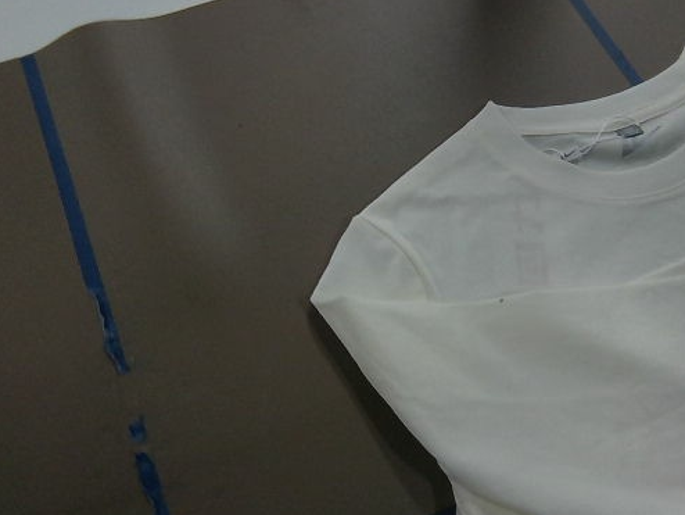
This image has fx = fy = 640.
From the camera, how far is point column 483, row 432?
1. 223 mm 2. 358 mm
2. 358 mm
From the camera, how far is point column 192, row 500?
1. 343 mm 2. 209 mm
1. 343 mm
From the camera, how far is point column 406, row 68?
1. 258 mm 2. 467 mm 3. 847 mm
2. 467 mm
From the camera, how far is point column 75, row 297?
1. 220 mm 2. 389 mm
2. 389 mm
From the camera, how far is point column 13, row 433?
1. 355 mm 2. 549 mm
1. 355 mm
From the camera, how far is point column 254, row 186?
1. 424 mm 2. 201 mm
1. 424 mm
